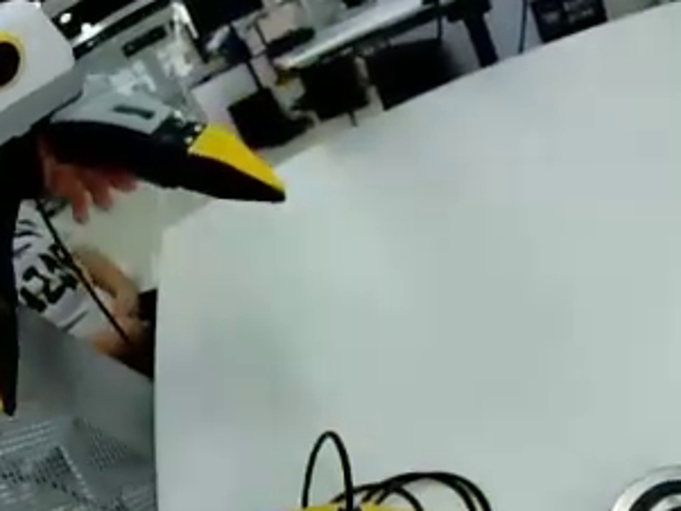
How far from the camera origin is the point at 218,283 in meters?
0.356

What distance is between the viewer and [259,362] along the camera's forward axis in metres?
0.255

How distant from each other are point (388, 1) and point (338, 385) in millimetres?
736

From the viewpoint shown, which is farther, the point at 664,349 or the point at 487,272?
the point at 487,272

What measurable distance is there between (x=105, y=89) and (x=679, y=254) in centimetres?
30.1

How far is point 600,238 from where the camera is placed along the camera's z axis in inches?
8.80

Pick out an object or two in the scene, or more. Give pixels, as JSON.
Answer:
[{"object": "thin black rubber ring", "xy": [315, 473]}]

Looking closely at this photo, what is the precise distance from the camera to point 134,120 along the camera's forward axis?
0.685 ft

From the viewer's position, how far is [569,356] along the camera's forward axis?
175 millimetres

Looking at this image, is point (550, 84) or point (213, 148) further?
point (550, 84)

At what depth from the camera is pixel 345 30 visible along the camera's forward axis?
0.583 metres

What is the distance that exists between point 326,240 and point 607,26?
21.90 inches

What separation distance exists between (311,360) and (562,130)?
0.860ft

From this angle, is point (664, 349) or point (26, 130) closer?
point (664, 349)

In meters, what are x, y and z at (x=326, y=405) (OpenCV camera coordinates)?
(-0.006, 0.068, 0.210)

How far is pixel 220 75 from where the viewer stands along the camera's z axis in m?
3.398

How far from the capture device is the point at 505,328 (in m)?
0.204

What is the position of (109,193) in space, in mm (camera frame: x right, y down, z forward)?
(-137, -37, 259)
